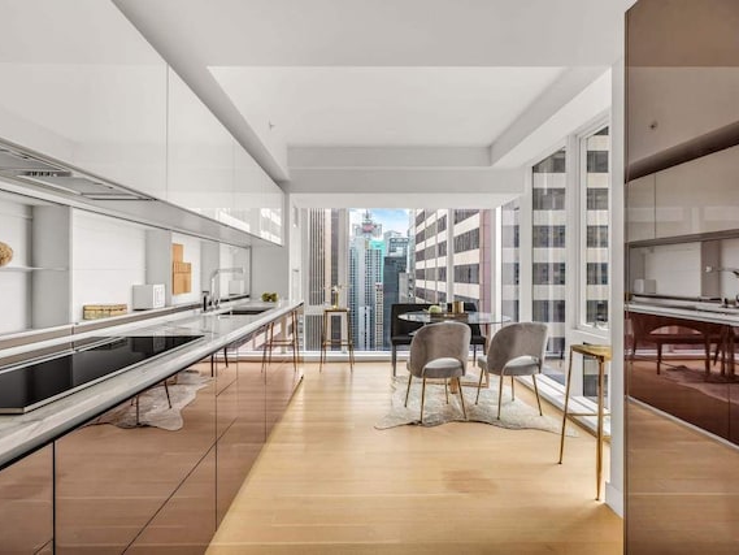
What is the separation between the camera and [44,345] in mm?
2047

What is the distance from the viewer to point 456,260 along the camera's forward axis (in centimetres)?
666

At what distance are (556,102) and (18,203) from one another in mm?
3586

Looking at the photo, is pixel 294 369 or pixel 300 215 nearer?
pixel 294 369

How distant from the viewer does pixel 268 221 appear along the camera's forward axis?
4.56 metres

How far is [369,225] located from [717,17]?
5567 millimetres

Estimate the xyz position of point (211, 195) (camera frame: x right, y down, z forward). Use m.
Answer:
(-1.01, -0.52, 2.81)

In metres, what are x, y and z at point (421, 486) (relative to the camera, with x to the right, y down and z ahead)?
(0.31, 1.25, 2.65)

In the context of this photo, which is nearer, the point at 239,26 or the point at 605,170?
the point at 239,26

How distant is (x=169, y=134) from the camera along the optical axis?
217cm

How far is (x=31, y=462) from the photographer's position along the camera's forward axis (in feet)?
3.00

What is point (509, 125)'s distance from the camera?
457cm

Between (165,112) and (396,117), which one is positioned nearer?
(165,112)

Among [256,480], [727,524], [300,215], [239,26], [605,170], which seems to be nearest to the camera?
[727,524]

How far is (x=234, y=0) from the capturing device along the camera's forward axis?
190 cm

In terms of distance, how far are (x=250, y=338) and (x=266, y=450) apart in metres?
1.02

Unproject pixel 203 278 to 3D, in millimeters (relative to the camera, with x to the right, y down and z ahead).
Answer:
(-1576, 12, 4172)

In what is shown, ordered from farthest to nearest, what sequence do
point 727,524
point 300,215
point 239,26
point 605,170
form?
point 300,215 → point 605,170 → point 239,26 → point 727,524

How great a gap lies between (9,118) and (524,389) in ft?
16.3

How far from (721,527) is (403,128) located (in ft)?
13.6

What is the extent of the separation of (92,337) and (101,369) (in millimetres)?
1078

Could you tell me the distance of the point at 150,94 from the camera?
1.96 m

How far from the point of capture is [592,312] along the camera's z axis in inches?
163
